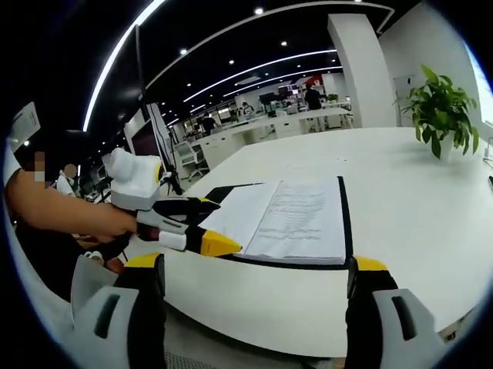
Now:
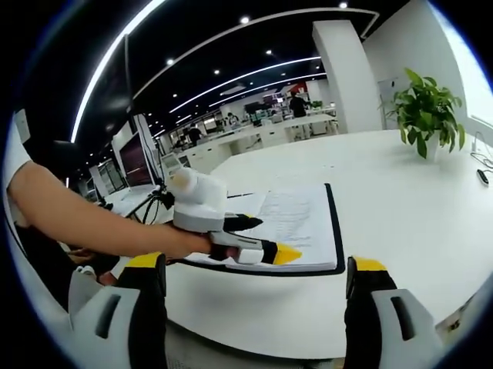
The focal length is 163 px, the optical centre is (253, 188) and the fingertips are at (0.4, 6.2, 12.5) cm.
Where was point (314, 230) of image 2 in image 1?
[324, 223]
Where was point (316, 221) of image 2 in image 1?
[327, 214]
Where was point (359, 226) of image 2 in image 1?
[369, 222]
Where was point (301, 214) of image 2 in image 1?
[312, 206]
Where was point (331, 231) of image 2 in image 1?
[341, 224]
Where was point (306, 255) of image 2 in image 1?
[315, 248]
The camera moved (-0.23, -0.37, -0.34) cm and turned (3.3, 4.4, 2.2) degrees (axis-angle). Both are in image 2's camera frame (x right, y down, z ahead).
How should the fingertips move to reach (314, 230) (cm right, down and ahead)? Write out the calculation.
In image 1: (324, 223)
Lens distortion: small
Without the rotation = (324, 223) rotated by (-3.3, -4.4, -2.2) degrees = (312, 229)
Disparity in x = 312 − 314 = -2 px, too small to triangulate
Depth ≈ 30.5 cm
Right of the camera ≈ 12.4 cm
Down from the camera ≈ 8.5 cm
Offset = (right, down, depth) − fingertips = (12.4, 8.5, 30.5) − (0.4, 6.2, 12.5) = (12.0, 2.3, 18.0) cm
Between the fingers? no
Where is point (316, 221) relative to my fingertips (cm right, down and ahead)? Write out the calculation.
In image 1: (327, 214)
Lens distortion: small
Without the rotation = (327, 214) rotated by (-3.3, -4.4, -2.2) degrees = (314, 220)
Disparity in x = 314 − 316 = -2 px, too small to triangulate
Depth ≈ 32.6 cm
Right of the camera ≈ 13.5 cm
Down from the camera ≈ 7.1 cm
Offset = (right, down, depth) − fingertips = (13.5, 7.1, 32.6) − (0.4, 6.2, 12.5) = (13.1, 0.9, 20.1) cm
Between the fingers? no
